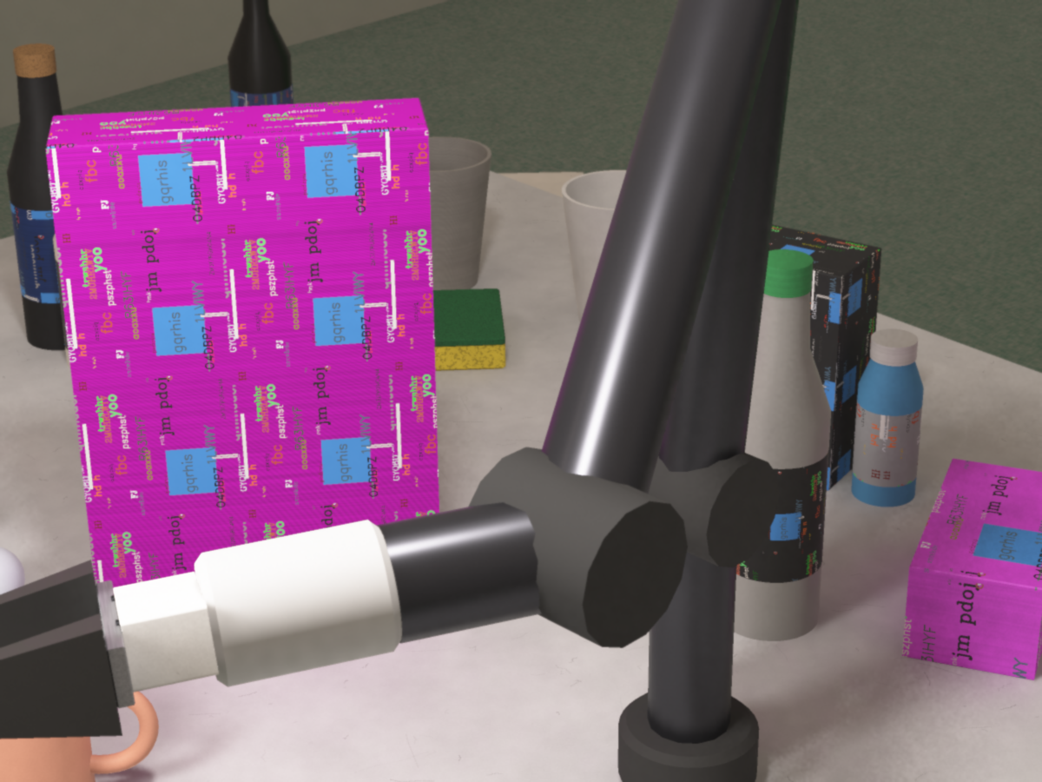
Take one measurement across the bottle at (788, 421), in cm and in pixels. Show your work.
Physical size ≈ 23.5 cm
Opposite edges: (774, 640), (799, 251)
Size in pixels = √((799 - 774)² + (640 - 251)²) = 390 px
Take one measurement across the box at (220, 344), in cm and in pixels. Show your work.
Physical size ≈ 20.2 cm
Opposite edges: (69, 352), (433, 334)
Size in pixels = √((433 - 69)² + (352 - 334)²) = 364 px
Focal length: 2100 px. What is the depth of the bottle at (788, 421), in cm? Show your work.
Distance from the camera = focal length × physical size / size in pixels = 2100 × 23.5 / 390 = 126.5 cm
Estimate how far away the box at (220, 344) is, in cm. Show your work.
Distance from the camera = focal length × physical size / size in pixels = 2100 × 20.2 / 364 = 116.5 cm
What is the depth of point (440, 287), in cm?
171.5
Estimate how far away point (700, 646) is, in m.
1.065
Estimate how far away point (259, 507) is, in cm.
122.0
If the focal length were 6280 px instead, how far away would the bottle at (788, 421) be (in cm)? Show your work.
Distance from the camera = focal length × physical size / size in pixels = 6280 × 23.5 / 390 = 378.4 cm
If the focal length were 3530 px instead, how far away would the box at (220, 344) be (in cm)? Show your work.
Distance from the camera = focal length × physical size / size in pixels = 3530 × 20.2 / 364 = 195.9 cm
